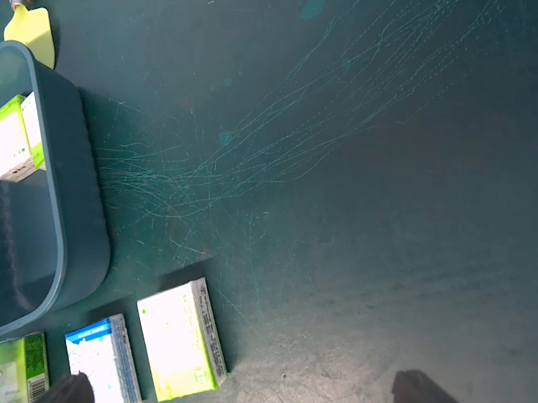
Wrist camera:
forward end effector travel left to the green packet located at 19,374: 15.1 centimeters
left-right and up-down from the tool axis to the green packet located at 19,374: Left by 21.0 centimeters, then down by 18.2 centimeters
